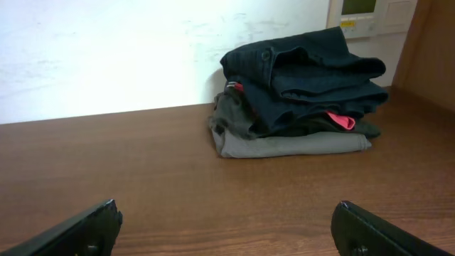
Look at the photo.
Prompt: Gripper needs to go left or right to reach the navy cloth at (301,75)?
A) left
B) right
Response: B) right

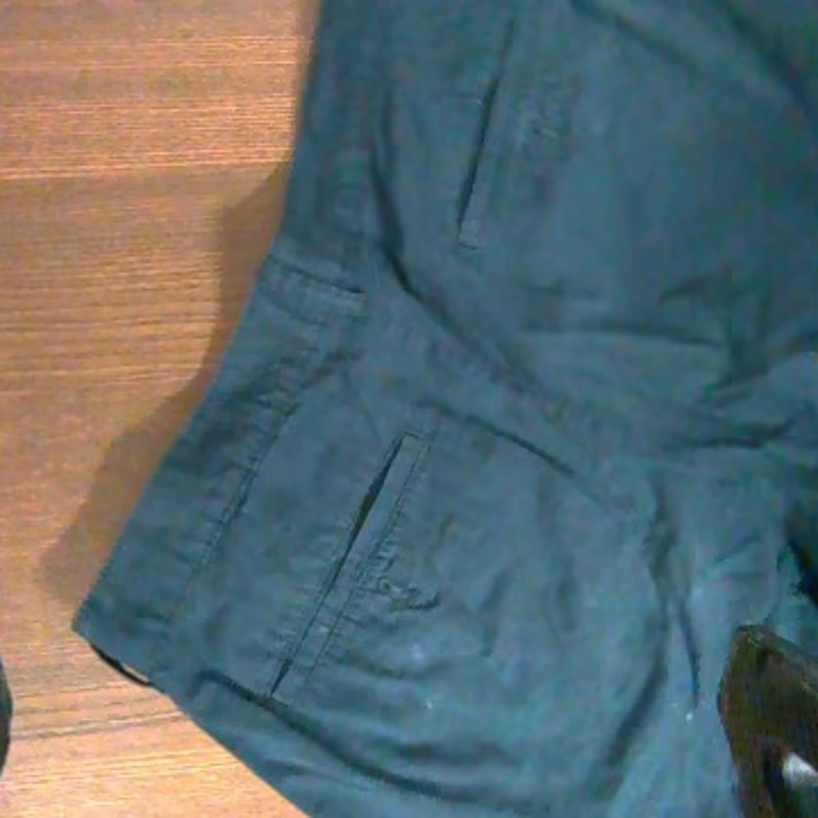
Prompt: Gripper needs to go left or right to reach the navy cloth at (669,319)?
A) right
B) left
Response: A) right

